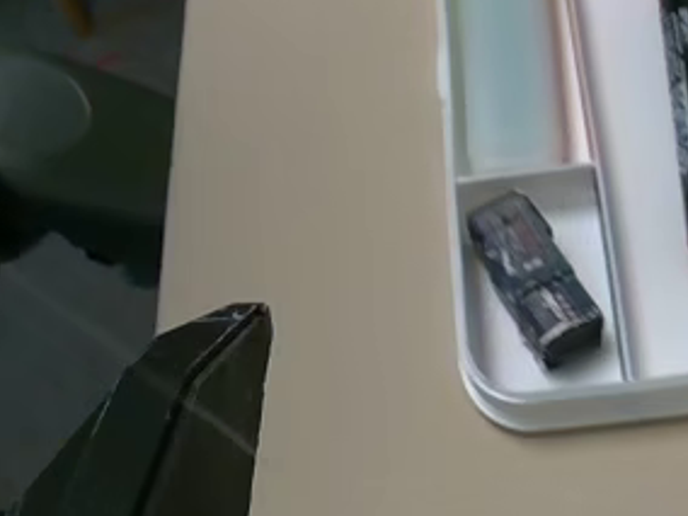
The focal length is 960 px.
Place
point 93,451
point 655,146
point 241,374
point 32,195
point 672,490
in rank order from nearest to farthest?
point 93,451, point 241,374, point 672,490, point 655,146, point 32,195

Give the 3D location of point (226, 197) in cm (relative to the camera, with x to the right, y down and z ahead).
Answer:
(-3.1, -1.6, 26.8)

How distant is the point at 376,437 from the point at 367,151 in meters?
0.083

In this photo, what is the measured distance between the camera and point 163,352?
0.105m

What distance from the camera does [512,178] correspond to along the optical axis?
0.779 ft

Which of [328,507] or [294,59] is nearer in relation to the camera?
[328,507]

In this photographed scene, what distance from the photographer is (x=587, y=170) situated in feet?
0.769

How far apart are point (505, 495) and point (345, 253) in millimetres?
77

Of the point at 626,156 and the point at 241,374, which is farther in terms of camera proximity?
the point at 626,156

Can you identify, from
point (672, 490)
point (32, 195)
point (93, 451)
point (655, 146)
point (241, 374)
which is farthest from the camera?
point (32, 195)

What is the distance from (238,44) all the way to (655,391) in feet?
0.547

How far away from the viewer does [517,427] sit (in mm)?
213

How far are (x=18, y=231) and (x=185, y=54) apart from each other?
0.791ft

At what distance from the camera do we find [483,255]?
0.765 feet

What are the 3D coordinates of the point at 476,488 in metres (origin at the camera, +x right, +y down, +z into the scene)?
(0.029, 0.051, 0.208)

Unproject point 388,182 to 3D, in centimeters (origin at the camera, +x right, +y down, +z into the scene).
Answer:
(1.2, -2.0, 25.8)

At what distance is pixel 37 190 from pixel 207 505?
0.410 metres

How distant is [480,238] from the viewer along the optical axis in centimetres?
23.3

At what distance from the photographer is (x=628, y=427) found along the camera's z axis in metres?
0.207

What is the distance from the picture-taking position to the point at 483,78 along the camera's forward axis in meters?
0.261

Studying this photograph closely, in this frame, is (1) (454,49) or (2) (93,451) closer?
(2) (93,451)

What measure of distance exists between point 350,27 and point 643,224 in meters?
0.112

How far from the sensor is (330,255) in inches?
9.85
